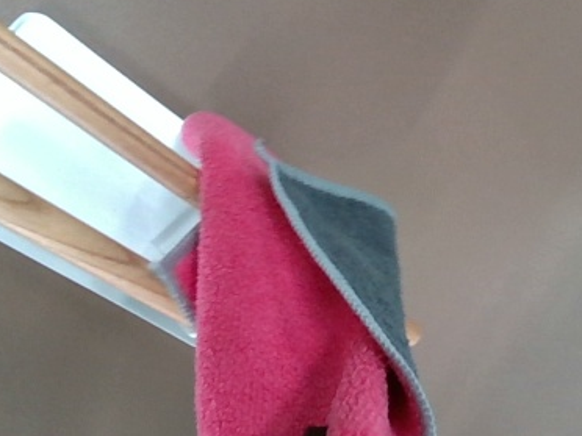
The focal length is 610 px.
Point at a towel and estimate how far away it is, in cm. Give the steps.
Pixel: (291, 269)
Edge pixels: (195, 317), (399, 286)
Apparent size = sqrt((399 - 195)^2 + (317 - 286)^2) = 206 px
True size: about 6.2 cm
Depth = focal length * true size / apparent size = 610 * 6.2 / 206 = 18.4 cm
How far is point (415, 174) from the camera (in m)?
0.428
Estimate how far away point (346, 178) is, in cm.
40.3
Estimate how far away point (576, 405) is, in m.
0.572
